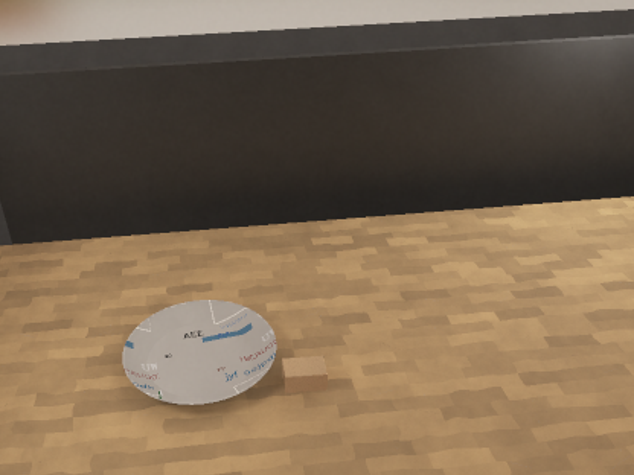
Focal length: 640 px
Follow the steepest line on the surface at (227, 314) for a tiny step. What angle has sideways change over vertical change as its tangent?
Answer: 56°.
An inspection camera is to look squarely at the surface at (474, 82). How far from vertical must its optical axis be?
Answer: 90°.
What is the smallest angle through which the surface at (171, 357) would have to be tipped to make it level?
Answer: 0°.
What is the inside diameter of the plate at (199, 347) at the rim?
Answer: 23.3 cm.
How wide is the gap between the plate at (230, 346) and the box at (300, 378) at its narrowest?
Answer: 1.3 cm.
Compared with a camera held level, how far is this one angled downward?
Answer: 32°.
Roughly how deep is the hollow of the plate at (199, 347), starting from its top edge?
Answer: 2.2 cm.
